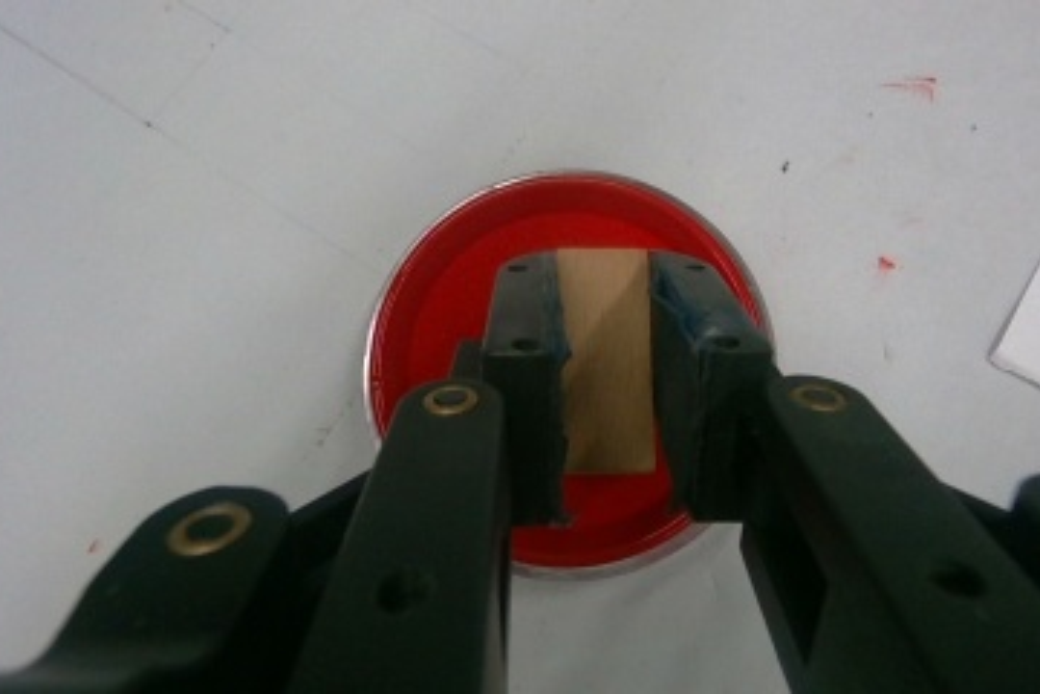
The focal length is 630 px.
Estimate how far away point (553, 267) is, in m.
0.105
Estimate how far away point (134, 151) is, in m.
0.149
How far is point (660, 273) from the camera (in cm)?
10.3
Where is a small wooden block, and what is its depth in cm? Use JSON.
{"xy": [608, 360], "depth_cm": 10.3}
